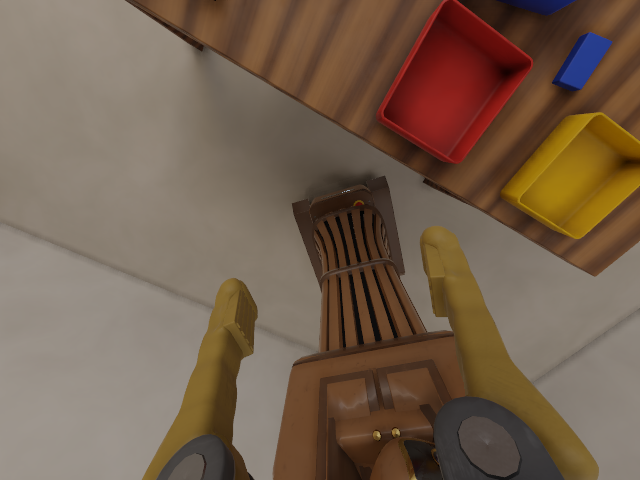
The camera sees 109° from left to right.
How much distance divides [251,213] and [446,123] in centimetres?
105.5

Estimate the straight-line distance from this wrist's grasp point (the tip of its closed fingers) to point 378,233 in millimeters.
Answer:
808

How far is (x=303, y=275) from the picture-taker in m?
1.385

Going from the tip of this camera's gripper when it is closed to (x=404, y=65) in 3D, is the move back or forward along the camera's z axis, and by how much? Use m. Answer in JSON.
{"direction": "forward", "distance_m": 0.168}

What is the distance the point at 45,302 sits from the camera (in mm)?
1099

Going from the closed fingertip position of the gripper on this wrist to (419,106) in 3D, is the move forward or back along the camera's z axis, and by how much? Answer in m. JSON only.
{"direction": "forward", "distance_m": 0.206}

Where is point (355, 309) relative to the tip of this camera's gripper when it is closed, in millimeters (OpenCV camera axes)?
(85, 160, 454)

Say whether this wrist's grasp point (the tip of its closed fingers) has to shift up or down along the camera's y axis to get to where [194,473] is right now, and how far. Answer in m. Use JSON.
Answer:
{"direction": "down", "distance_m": 0.033}

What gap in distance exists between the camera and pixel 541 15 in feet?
0.972

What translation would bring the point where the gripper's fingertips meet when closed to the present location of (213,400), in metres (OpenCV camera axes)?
(-0.041, 0.032, -0.061)

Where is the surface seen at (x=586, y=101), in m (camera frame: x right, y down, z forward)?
(0.390, -0.203, 0.332)

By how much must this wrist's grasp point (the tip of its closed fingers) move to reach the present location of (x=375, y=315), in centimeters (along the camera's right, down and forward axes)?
(12.1, 15.5, 39.0)

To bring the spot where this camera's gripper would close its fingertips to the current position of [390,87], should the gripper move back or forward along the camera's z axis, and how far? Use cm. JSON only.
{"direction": "forward", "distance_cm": 19.4}

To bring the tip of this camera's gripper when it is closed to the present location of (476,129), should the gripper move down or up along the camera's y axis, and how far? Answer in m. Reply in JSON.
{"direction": "up", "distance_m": 0.180}

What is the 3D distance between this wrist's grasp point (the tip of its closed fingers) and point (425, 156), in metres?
0.328

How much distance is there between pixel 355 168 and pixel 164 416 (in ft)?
4.581

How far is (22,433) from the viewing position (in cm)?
76.3

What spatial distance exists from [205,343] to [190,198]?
131.9 centimetres

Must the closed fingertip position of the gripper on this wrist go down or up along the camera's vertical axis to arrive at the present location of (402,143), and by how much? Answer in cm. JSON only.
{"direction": "up", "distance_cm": 17.5}

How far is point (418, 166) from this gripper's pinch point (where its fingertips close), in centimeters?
32.2
